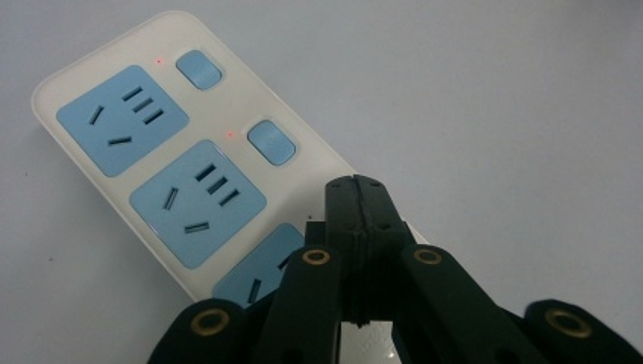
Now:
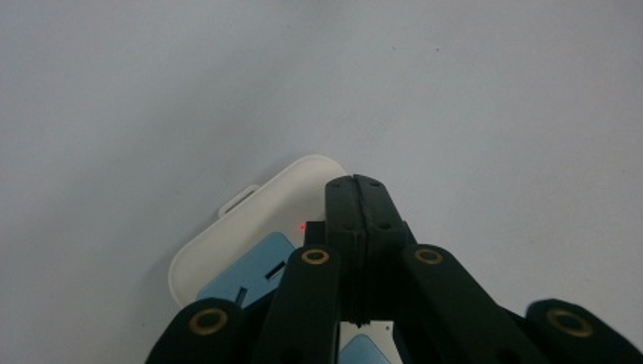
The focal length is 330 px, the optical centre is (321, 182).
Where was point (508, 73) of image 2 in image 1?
out of view
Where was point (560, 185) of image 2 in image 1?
[421, 62]
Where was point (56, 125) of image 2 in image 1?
out of view
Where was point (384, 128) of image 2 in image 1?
[262, 19]
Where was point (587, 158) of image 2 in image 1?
[446, 41]
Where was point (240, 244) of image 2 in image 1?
[101, 77]
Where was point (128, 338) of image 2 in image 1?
[10, 189]
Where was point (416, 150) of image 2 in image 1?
[291, 36]
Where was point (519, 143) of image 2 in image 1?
[385, 30]
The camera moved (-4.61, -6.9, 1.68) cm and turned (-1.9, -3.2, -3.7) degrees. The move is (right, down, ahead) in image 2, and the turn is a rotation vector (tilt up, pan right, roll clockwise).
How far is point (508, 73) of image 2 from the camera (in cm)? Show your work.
Same point in image 1: out of view, so can't triangulate
Depth by eye ~ 17.2 cm
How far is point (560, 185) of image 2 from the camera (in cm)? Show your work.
Same point in image 1: (421, 62)
Lens distortion: small
Without the rotation = (421, 62) rotated by (1.9, 3.2, 3.7) degrees = (451, 55)
Shift in y = 55 - 185 = -130 px
Pixels from centre = 55 - 182 = -127 px
Depth = (focal length * move down - pixels from centre * move ahead) / shift = (330 * (-6.9) - (-127) * 1.68) / (-130) = (-2277 - (-213.36)) / (-130) = -2063.64 / (-130) = 15.9 cm
